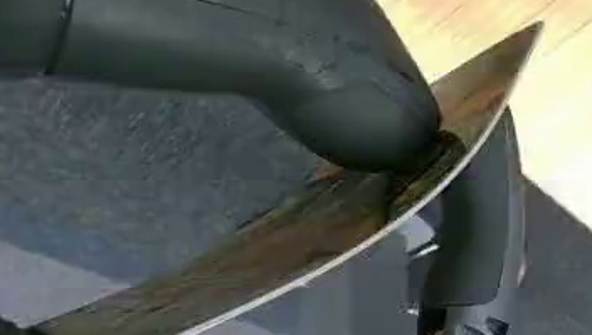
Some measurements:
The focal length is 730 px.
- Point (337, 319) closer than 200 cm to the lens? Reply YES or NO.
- YES
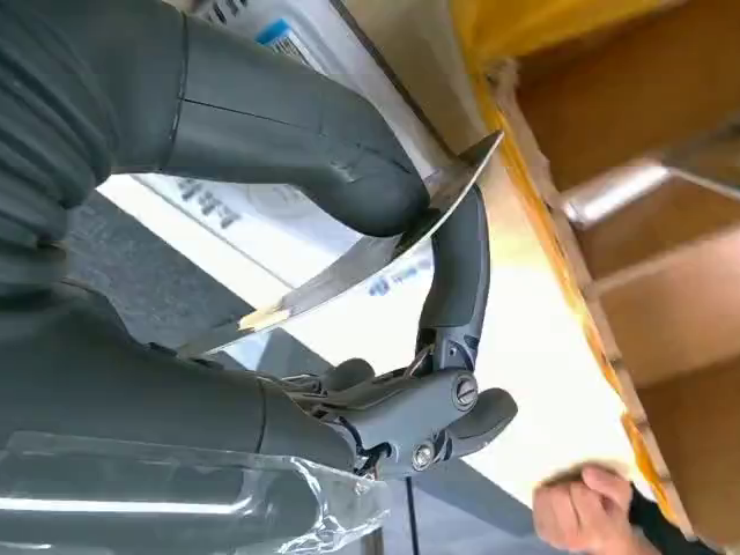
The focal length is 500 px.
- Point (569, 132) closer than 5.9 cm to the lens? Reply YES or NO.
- NO
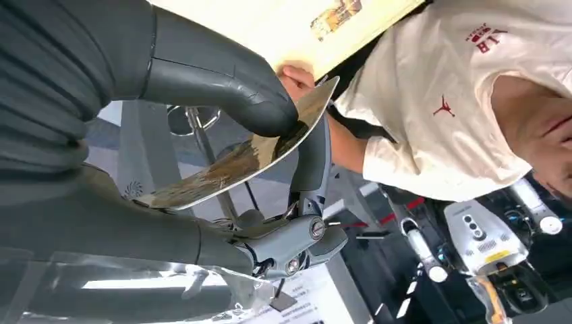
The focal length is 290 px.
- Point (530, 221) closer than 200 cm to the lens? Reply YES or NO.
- YES
